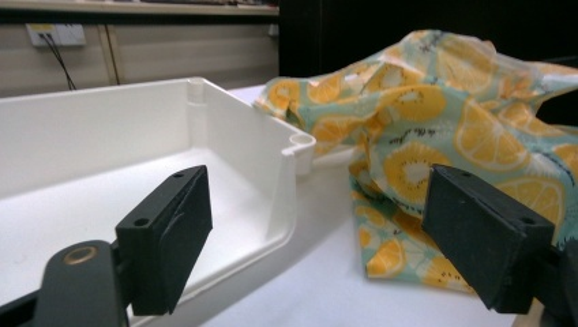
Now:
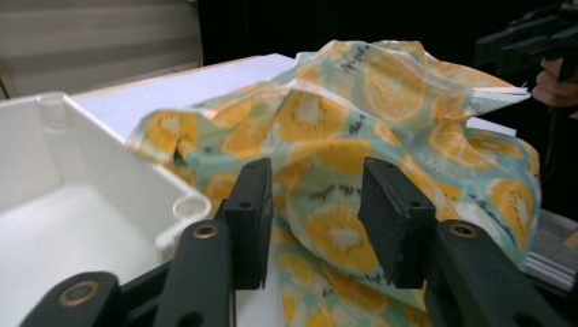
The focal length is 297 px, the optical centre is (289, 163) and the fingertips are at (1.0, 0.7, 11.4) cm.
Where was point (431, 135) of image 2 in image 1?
[499, 109]
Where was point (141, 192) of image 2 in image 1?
[256, 143]
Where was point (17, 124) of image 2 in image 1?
[172, 97]
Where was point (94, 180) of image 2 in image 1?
[214, 143]
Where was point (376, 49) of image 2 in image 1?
[449, 36]
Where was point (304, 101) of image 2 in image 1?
[389, 73]
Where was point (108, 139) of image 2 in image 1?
[236, 104]
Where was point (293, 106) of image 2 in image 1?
[380, 78]
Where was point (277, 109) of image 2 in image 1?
[366, 79]
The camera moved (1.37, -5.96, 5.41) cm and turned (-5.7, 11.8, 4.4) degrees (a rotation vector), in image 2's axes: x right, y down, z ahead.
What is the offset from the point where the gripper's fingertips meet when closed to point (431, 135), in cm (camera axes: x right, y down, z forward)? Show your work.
Same point in image 1: (499, 109)
Lens distortion: small
Corrected for the turn = (499, 109) rotated by (5.7, -11.8, -4.4) degrees = (416, 73)
Shift in y = 73 − 135 = -62 px
Pixels from centre = 73 − 163 = -90 px
Depth = (focal length × move down − pixels from centre × move ahead) ÷ shift = (297 × (-5.96) − (-90) × 5.41) ÷ (-62) = (-1770.12 − (-486.9)) ÷ (-62) = -1283.22 ÷ (-62) = 20.7 cm
Right of the camera = (x − centre x) × depth ÷ focal length = (431 − 289) × 20.7 ÷ 297 = 9.9 cm
Down from the camera = (y − centre y) × depth ÷ focal length = (135 − 163) × 20.7 ÷ 297 = -2.0 cm
From the fingertips = (right, down, depth) − fingertips = (9.9, -2.0, 20.7) − (1.0, 0.7, 11.4) = (8.9, -2.7, 9.3) cm
Would the fingertips close on that exact spot? no
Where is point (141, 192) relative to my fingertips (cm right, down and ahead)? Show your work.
Same point in image 1: (256, 143)
Lens distortion: small
Corrected for the turn = (256, 143) rotated by (5.7, -11.8, -4.4) degrees = (188, 117)
Shift in y = 117 − 192 = -75 px
Pixels from centre = 117 − 163 = -46 px
Depth = (focal length × move down − pixels from centre × move ahead) ÷ shift = (297 × (-5.96) − (-46) × 5.41) ÷ (-75) = (-1770.12 − (-248.86)) ÷ (-75) = -1521.26 ÷ (-75) = 20.3 cm
Right of the camera = (x − centre x) × depth ÷ focal length = (141 − 289) × 20.3 ÷ 297 = -10.1 cm
Down from the camera = (y − centre y) × depth ÷ focal length = (192 − 163) × 20.3 ÷ 297 = 2.0 cm
From the fingertips = (right, down, depth) − fingertips = (-10.1, 2.0, 20.3) − (1.0, 0.7, 11.4) = (-11.1, 1.3, 8.9) cm
Would the fingertips close on that exact spot? no
